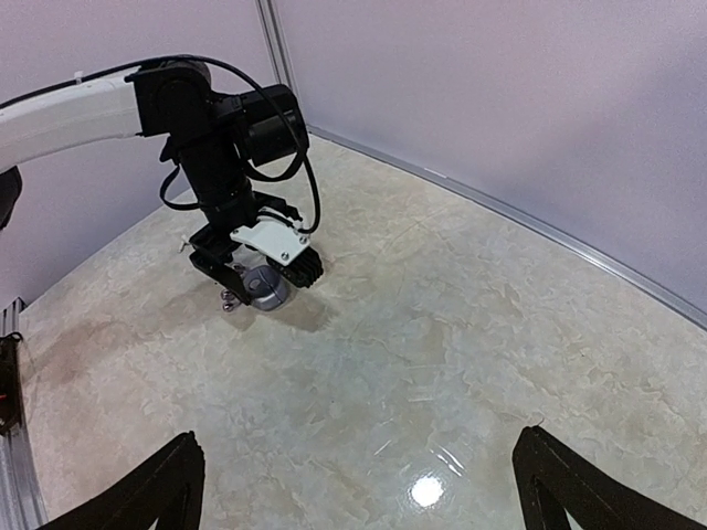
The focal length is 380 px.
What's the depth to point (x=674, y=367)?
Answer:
About 29.2 cm.
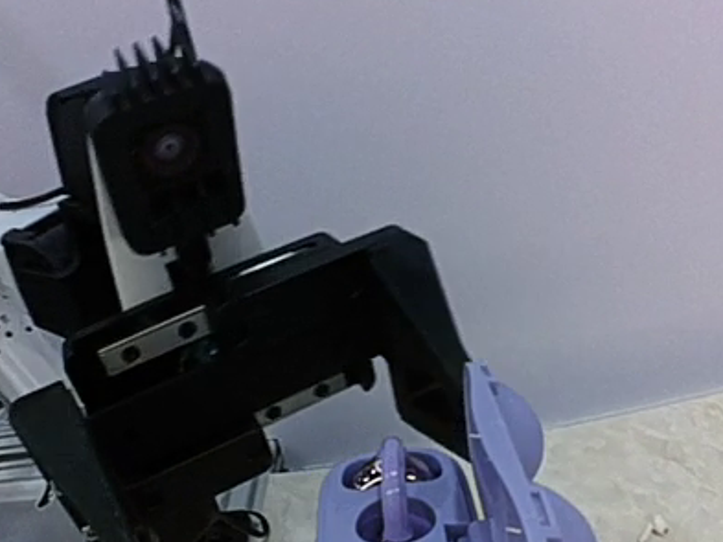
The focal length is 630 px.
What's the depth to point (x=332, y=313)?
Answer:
About 20.6 cm.
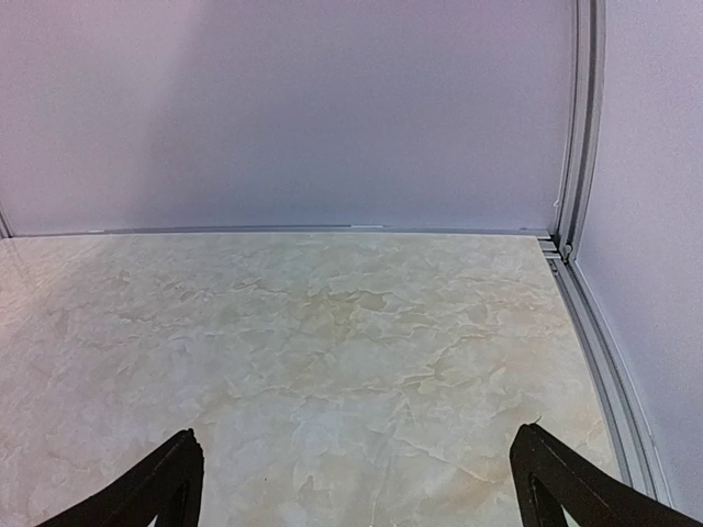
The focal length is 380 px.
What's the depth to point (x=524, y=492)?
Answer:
About 8.2 cm.
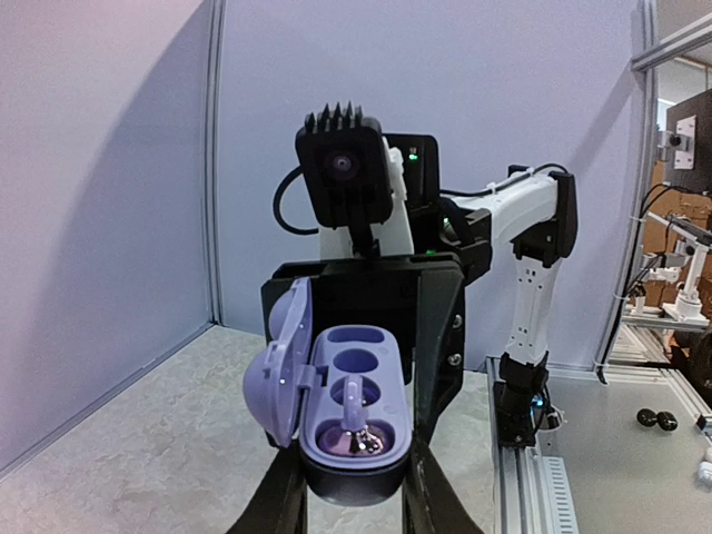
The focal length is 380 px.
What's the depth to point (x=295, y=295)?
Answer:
About 11.0 cm.
